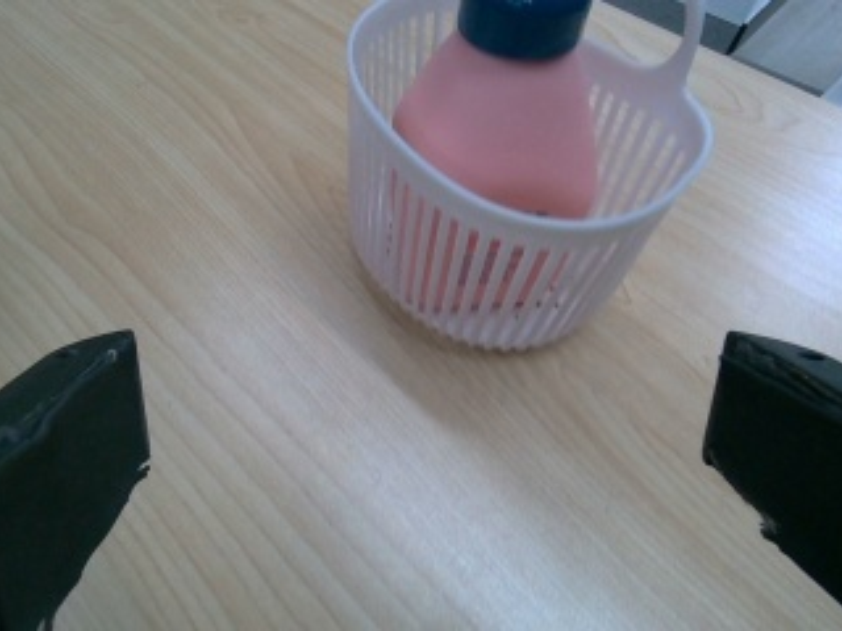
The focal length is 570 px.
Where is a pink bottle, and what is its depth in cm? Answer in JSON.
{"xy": [501, 130], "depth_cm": 18.2}
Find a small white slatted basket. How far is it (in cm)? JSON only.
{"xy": [474, 269], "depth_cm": 19.1}
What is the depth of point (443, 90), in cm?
18.8
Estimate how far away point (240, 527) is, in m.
0.204
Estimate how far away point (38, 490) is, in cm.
6.3
